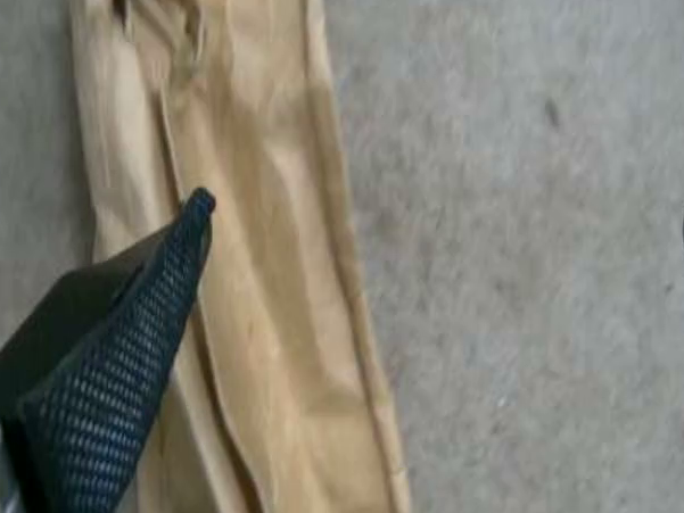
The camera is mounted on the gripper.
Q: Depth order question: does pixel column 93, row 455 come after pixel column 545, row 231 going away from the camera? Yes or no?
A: No.
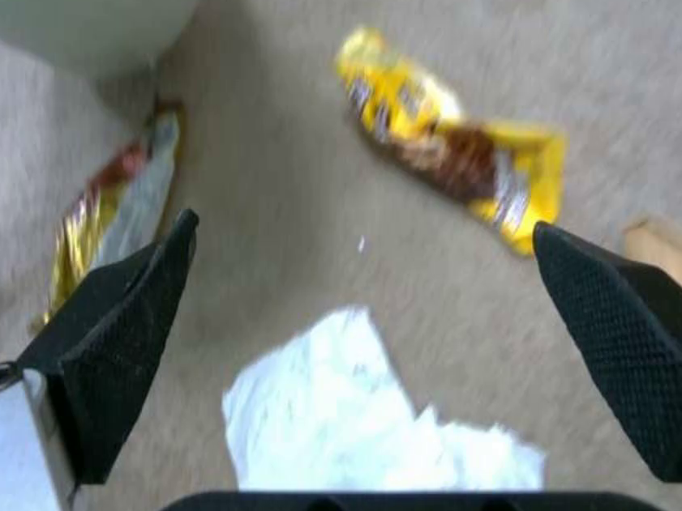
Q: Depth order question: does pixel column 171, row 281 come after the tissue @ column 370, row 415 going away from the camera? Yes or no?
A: No.
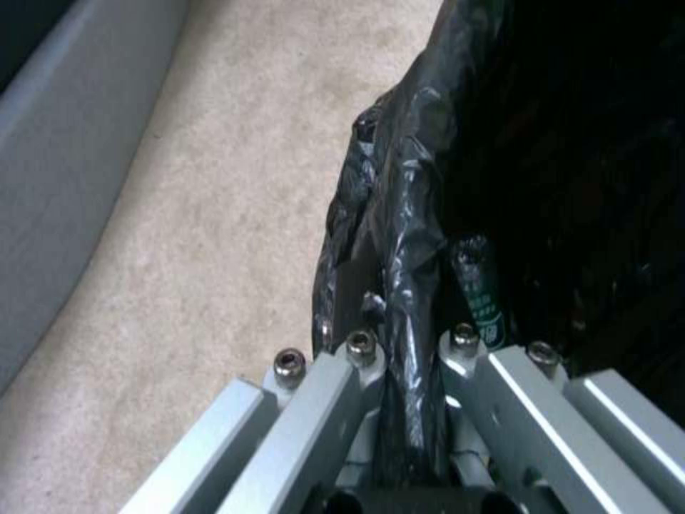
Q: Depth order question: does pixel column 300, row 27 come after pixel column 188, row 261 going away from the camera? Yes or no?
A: Yes.
